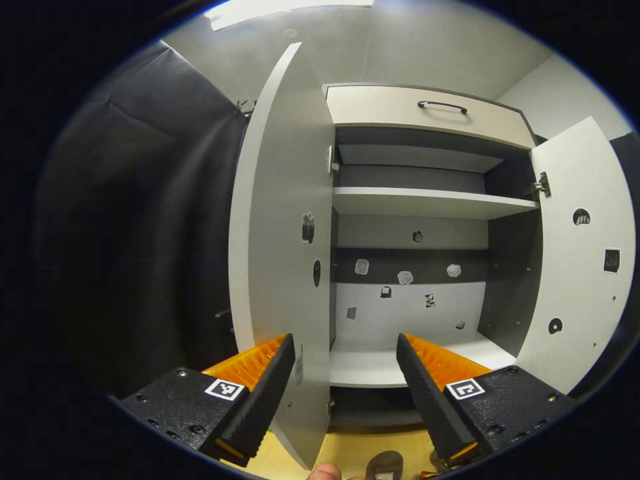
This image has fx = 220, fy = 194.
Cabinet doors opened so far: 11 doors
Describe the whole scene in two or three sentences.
A wide fisheye view shows a white and dark grey cabinet with its two doors swung open, a shelf inside and a drawer with a dark handle at the top. Small black, grey and white stickers or patches are scattered over the doors and the back panel. Black sheeting hangs on the left, and two black and orange gripper fingers with square markers reach in from the bottom.
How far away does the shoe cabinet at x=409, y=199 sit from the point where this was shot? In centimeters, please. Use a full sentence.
The distance between the camera and the shoe cabinet at x=409, y=199 comes out to 39.0 centimetres.
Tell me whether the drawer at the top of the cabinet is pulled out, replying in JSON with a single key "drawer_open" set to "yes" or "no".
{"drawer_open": "no"}
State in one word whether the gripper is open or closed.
Open
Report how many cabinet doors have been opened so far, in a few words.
11 doors
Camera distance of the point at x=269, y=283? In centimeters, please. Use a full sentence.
The distance between the camera and the point at x=269, y=283 comes out to 14.6 centimetres.
